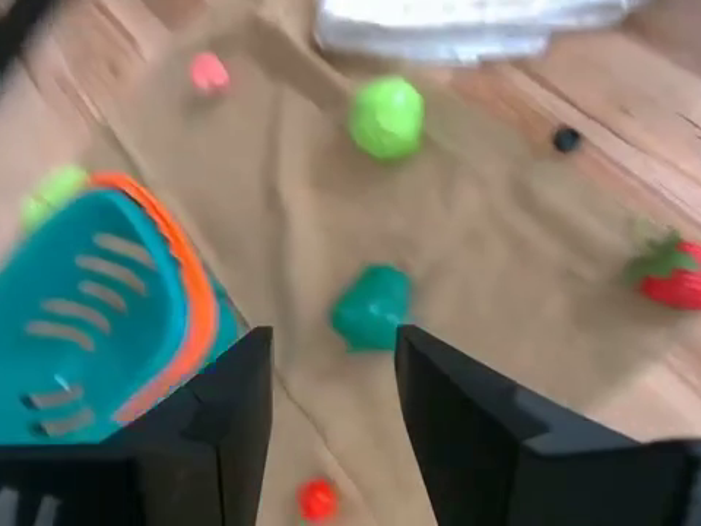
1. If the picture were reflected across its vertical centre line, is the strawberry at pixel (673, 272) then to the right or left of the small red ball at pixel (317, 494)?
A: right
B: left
B
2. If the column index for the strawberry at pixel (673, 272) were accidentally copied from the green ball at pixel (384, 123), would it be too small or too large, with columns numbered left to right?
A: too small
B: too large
A
